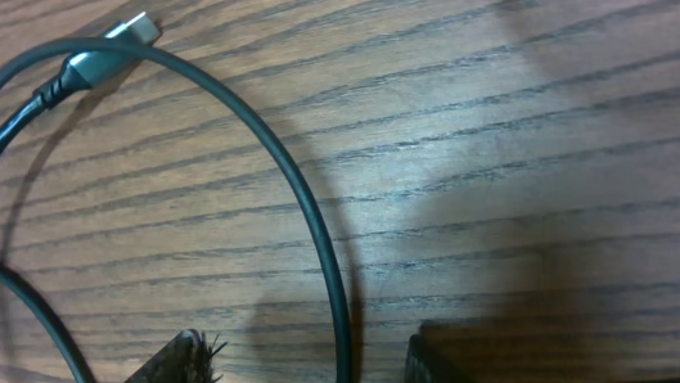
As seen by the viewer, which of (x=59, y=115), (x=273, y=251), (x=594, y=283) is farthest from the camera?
(x=59, y=115)

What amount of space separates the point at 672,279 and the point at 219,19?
134 mm

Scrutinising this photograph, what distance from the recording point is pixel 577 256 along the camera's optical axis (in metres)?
0.098

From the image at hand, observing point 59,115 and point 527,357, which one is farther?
point 59,115

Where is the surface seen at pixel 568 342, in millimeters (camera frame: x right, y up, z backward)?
(52, -34, -97)

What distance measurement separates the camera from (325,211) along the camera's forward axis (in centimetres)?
11.4

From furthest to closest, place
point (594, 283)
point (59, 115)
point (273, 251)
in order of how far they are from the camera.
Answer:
point (59, 115) → point (273, 251) → point (594, 283)

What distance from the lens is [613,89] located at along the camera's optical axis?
9.8cm

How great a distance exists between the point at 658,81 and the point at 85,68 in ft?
0.501

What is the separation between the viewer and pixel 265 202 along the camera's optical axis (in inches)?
4.65

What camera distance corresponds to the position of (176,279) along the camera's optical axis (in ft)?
0.407

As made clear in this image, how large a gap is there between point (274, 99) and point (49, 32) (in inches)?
3.76

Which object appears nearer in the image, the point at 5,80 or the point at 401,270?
the point at 401,270

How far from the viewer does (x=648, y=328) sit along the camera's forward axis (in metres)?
0.093

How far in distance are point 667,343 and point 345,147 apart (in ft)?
0.277

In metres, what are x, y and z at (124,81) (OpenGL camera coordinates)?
(-0.072, 0.037, -0.134)

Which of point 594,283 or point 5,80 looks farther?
point 5,80

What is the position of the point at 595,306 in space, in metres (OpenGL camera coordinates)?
(0.057, -0.026, -0.096)

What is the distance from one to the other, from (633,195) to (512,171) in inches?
0.99

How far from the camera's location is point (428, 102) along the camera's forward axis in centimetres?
10.8

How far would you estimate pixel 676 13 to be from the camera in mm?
97

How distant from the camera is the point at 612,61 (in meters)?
0.099

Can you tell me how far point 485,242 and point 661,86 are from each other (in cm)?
5.0
